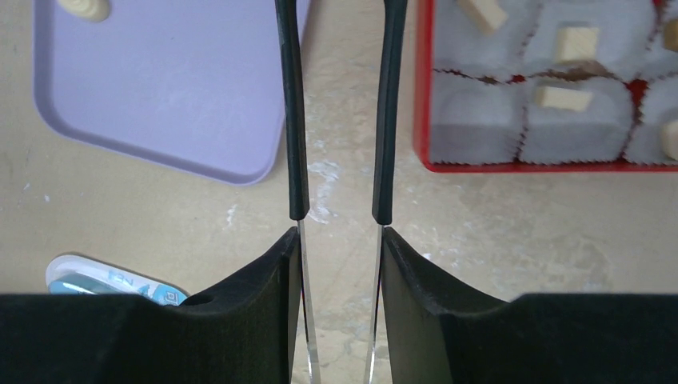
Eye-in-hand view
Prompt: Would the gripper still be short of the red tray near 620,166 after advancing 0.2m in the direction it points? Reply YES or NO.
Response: NO.

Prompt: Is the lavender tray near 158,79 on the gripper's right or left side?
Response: The lavender tray near 158,79? left.

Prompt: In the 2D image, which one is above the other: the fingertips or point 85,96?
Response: In the 2D image, point 85,96 is above the fingertips.

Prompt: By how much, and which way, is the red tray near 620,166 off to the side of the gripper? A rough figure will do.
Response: Around 0.21m right.

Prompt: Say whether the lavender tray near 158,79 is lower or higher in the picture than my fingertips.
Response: In the picture, the lavender tray near 158,79 appears higher than the fingertips.

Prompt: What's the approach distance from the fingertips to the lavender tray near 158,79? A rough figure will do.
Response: 0.18m more.

